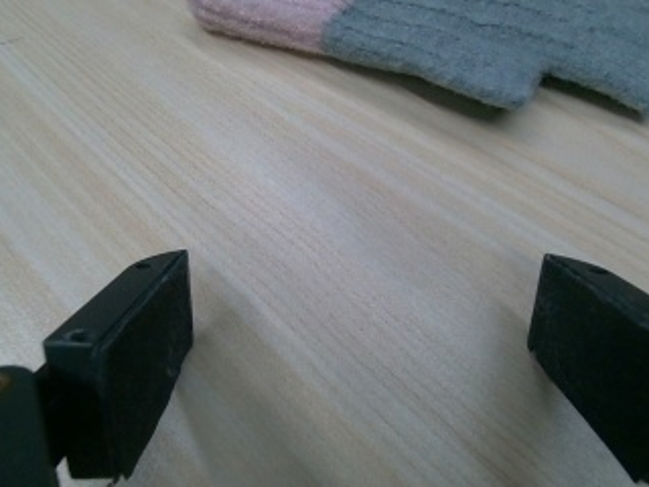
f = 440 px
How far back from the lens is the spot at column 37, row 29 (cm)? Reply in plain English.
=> The depth of the spot at column 37, row 29 is 15.9 cm.
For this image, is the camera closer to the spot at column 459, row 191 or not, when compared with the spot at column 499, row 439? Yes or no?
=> no
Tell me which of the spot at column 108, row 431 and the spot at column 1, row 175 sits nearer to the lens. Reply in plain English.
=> For the spot at column 108, row 431 versus the spot at column 1, row 175, closer to the camera is the spot at column 108, row 431.
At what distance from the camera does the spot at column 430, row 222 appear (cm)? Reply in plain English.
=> From where the picture was taken, the spot at column 430, row 222 is about 12.1 cm away.
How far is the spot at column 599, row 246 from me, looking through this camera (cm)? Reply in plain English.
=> In camera coordinates, the spot at column 599, row 246 has a depth of 11.8 cm.
